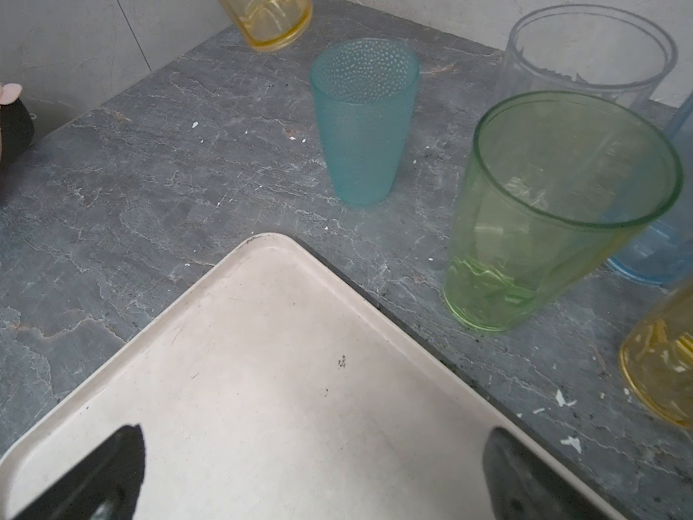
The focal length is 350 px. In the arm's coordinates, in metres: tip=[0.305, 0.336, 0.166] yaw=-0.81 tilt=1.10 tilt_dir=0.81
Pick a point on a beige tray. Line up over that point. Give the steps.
Beige tray: pixel (316, 433)
Spot straight below the gripper: (339, 485)
Gap right in the image ~ -0.015 m
Gap up in the image ~ 0.027 m
Image right, in the arm's axes = (cos(yaw), sin(yaw)) = (cos(-0.81), sin(-0.81)) = (0.689, -0.724)
Image up, in the arm's axes = (-sin(yaw), cos(yaw)) = (0.724, 0.689)
Move = gap right * image right + gap up * image up = -0.015 * (0.689, -0.724) + 0.027 * (0.724, 0.689) = (0.009, 0.029) m
Target = tip + move = (0.305, 0.336) + (0.009, 0.029) = (0.314, 0.365) m
Length of the move = sqrt(0.009**2 + 0.029**2) = 0.030 m
Lined up to begin with (within 0.02 m)? 0.030 >= 0.02, so no
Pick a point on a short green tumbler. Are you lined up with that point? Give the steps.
Short green tumbler: pixel (519, 239)
Spot straight below the gripper: (339, 485)
Gap right in the image ~ 0.089 m
Gap up in the image ~ 0.080 m
Image right, in the arm's axes = (cos(yaw), sin(yaw)) = (cos(-0.81), sin(-0.81)) = (0.689, -0.724)
Image up, in the arm's axes = (-sin(yaw), cos(yaw)) = (0.724, 0.689)
Move = gap right * image right + gap up * image up = 0.089 * (0.689, -0.724) + 0.080 * (0.724, 0.689) = (0.119, -0.009) m
Target = tip + move = (0.305, 0.336) + (0.119, -0.009) = (0.424, 0.327) m
Length of the move = sqrt(0.119**2 + (-0.009)**2) = 0.119 m
Lined up (within 0.02 m)? 0.119 >= 0.02, so no
